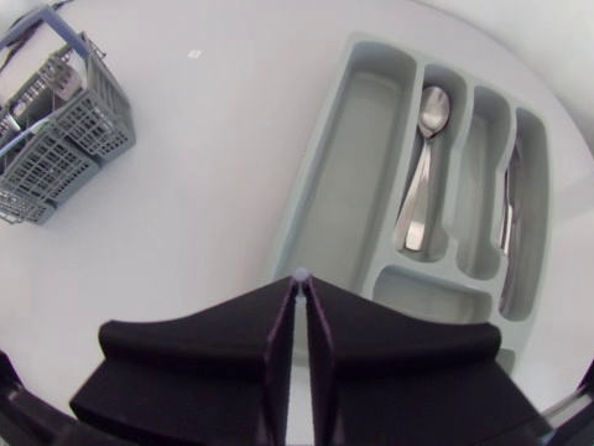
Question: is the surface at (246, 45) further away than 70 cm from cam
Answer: nope

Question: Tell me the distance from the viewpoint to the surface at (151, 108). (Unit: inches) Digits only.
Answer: 12.5

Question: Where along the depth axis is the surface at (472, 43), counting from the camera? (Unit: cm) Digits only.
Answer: 34.0

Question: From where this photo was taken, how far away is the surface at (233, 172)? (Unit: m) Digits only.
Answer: 0.293

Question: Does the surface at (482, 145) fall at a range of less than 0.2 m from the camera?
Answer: nope

